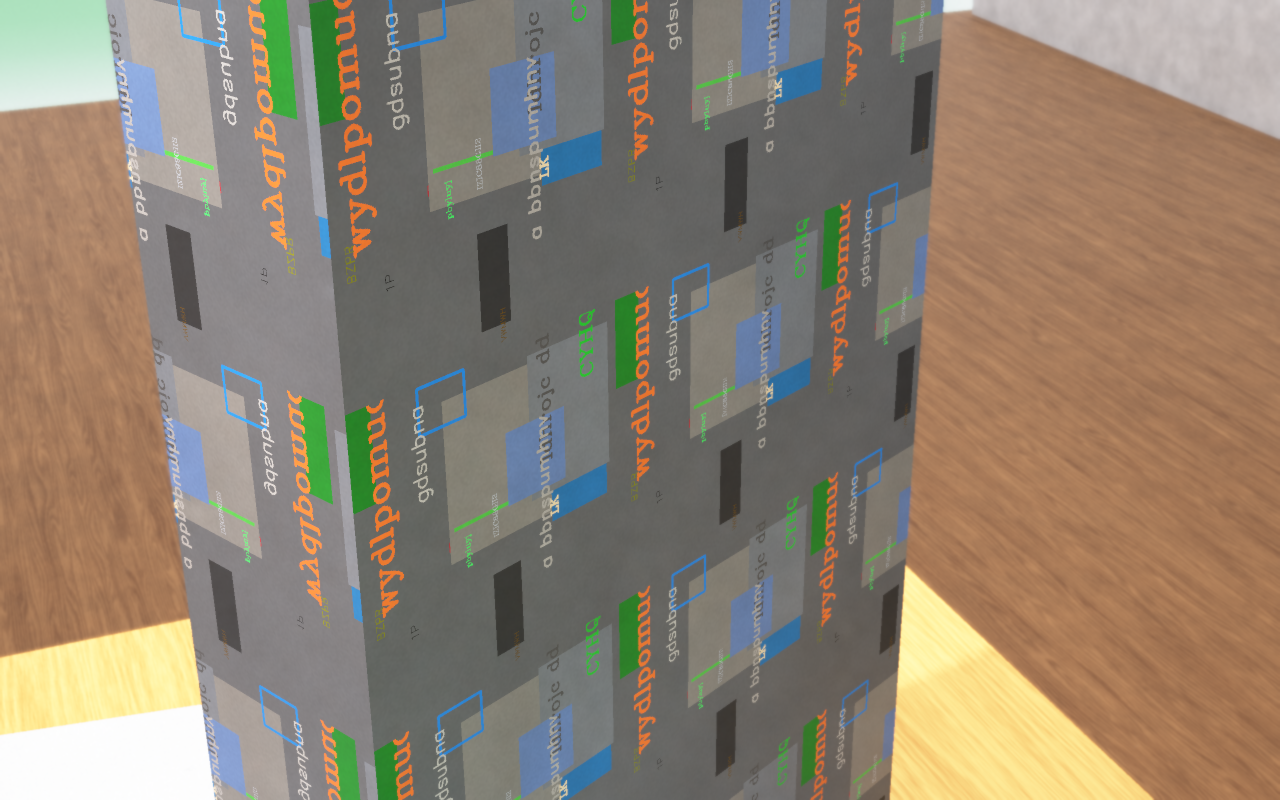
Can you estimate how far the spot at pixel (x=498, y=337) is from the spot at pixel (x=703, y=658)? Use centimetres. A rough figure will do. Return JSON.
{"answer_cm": 12}
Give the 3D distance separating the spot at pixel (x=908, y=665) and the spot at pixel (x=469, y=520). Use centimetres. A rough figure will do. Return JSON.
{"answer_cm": 30}
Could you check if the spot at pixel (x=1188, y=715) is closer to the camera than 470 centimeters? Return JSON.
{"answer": true}
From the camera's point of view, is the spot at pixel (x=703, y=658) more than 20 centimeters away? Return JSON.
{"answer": true}
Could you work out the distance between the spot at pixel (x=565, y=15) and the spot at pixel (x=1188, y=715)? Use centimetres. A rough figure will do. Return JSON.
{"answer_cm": 199}
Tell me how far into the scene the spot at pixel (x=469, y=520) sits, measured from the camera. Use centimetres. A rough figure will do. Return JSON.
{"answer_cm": 33}
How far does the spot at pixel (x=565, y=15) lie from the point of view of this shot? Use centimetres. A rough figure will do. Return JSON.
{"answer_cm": 32}
